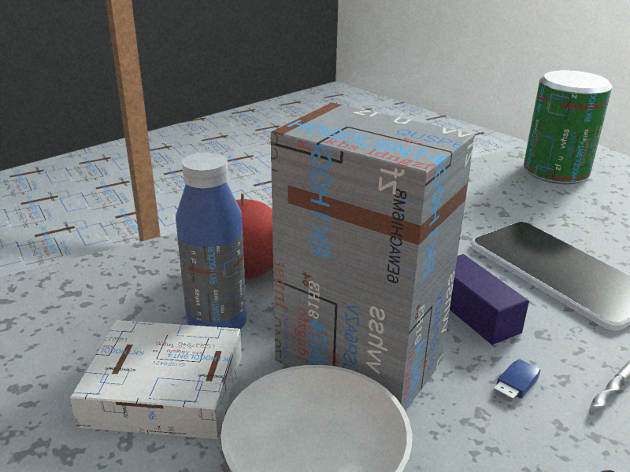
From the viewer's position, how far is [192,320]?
47.7 cm

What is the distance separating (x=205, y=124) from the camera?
11.209 feet

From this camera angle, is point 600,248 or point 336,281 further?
point 600,248

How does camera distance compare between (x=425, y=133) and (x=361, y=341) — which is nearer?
(x=425, y=133)

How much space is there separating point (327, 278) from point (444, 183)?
9.4 cm

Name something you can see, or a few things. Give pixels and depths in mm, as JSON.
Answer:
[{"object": "box", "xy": [159, 380], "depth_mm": 401}, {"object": "bottle", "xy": [210, 245], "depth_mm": 438}]

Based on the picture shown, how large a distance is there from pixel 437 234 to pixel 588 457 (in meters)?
0.165

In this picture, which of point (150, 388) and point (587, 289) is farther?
point (587, 289)

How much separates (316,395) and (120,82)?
1.724 m

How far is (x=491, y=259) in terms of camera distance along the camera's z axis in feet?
1.891

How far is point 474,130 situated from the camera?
339.1 cm

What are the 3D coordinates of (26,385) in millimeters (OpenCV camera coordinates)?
(-194, 100, 433)

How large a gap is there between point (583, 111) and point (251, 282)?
397 millimetres

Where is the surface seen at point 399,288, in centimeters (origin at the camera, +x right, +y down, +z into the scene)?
(4.8, 3.0, 36.6)

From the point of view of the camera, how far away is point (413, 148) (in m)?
0.352

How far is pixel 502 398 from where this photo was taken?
428mm

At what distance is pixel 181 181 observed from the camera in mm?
2804

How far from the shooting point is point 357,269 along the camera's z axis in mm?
378
